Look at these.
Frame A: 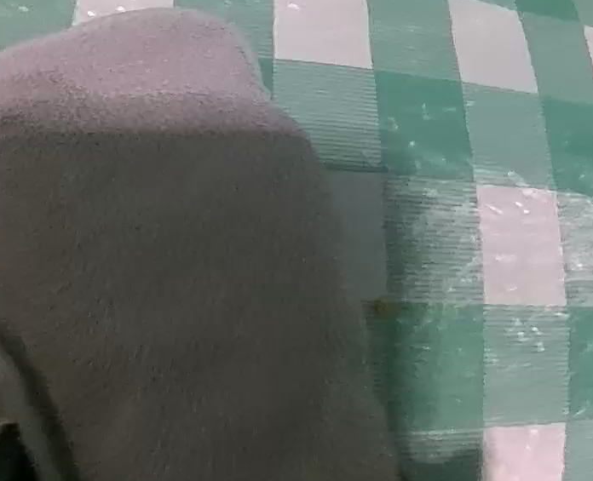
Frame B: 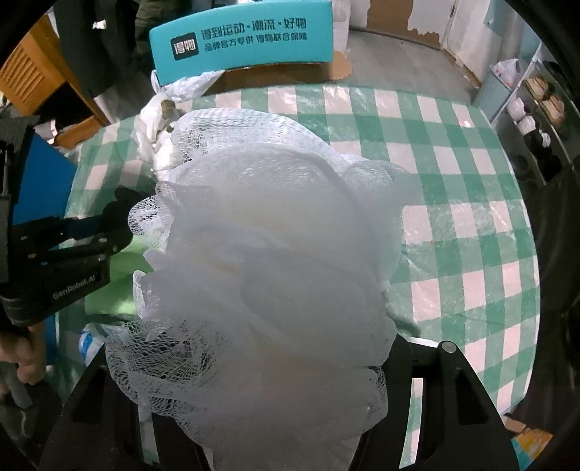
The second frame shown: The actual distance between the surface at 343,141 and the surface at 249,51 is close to 28.5 cm.
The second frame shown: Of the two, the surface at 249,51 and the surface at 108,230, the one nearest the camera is the surface at 108,230.
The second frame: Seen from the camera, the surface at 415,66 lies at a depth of 77.1 cm.
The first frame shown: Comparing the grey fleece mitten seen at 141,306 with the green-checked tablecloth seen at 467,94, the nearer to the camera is the grey fleece mitten.
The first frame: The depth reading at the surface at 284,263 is 12.0 cm.
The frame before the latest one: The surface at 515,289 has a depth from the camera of 14.5 cm.
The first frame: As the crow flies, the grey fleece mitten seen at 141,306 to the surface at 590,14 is 19.9 cm.
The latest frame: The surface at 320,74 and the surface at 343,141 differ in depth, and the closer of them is the surface at 343,141.
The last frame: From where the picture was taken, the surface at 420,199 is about 18.3 cm away.
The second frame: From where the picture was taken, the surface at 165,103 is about 16.1 cm away.
